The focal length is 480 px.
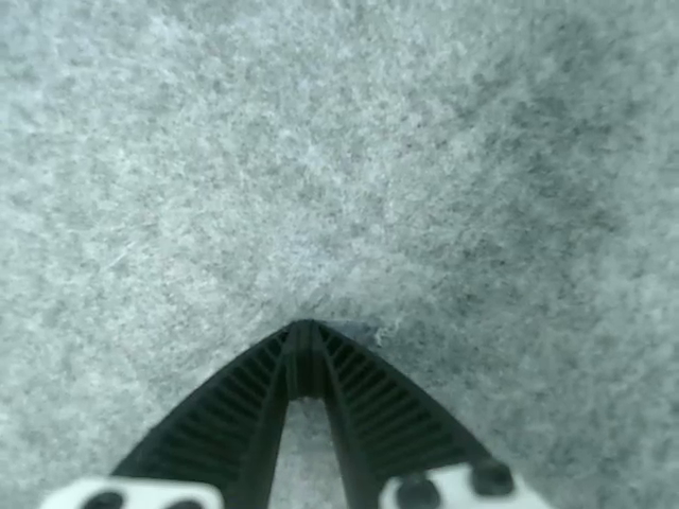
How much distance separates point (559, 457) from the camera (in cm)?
15.0

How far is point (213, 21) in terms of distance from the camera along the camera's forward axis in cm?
12.4

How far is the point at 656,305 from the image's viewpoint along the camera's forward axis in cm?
14.2

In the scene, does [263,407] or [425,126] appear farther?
[425,126]

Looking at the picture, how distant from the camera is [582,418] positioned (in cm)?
14.8

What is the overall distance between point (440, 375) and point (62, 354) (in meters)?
0.11

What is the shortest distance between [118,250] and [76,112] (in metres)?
0.04

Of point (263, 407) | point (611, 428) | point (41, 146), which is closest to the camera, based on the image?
point (263, 407)

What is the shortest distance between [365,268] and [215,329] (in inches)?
1.80

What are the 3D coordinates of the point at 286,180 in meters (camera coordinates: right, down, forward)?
(-0.014, -0.020, 0.130)

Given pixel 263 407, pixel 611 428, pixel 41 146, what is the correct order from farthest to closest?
pixel 611 428, pixel 41 146, pixel 263 407

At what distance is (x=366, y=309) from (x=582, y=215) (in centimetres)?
6.7

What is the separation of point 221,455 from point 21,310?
8.4 centimetres

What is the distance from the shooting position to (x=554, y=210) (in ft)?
0.44

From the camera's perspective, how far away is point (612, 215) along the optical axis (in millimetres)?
136

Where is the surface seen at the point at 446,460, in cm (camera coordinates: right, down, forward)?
(1.9, 3.5, 8.3)

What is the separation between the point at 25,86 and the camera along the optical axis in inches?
4.79

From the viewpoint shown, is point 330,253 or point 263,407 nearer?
point 263,407

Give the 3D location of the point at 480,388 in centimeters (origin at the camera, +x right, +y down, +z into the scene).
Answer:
(4.3, 4.0, 14.4)

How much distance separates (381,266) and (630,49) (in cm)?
8.8

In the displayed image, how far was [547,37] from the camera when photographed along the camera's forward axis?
0.415ft

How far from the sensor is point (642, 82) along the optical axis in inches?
5.12

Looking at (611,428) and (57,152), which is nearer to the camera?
(57,152)
